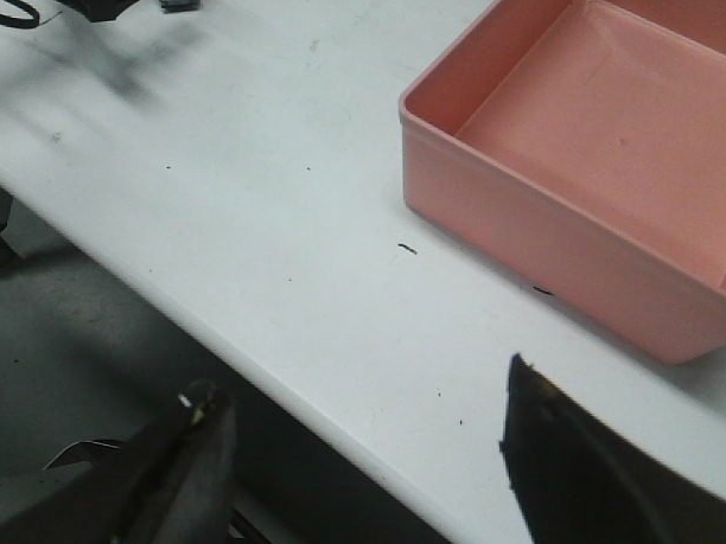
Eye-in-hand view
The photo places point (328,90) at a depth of 49 centimetres.
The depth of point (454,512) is 34 centimetres.
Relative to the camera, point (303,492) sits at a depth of 107 centimetres.
